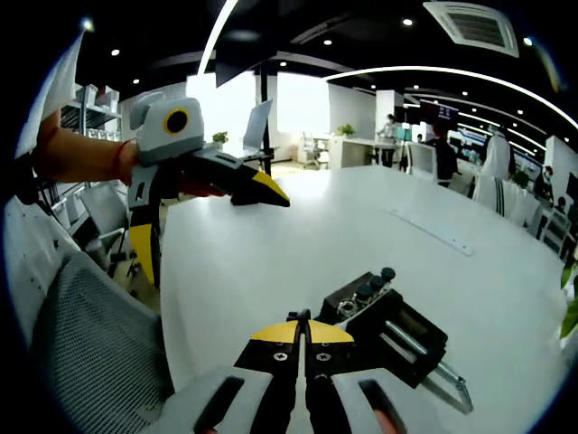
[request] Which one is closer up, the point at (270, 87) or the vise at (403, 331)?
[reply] the vise at (403, 331)
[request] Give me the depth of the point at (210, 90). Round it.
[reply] around 289 centimeters
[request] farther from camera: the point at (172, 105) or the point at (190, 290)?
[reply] the point at (190, 290)
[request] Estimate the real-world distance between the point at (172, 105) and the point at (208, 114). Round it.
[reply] around 417 centimeters
